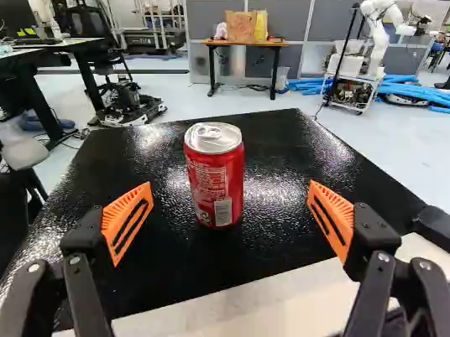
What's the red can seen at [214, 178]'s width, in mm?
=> About 55 millimeters, judging by the image.
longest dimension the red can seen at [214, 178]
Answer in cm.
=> I'd put the red can seen at [214, 178] at 11.3 centimeters.
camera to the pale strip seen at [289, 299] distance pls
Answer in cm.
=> 16.2 centimeters from the camera.
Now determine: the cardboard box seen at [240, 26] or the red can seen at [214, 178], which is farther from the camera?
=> Looks like the cardboard box.
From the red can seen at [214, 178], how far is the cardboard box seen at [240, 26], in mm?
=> Roughly 2417 millimeters.
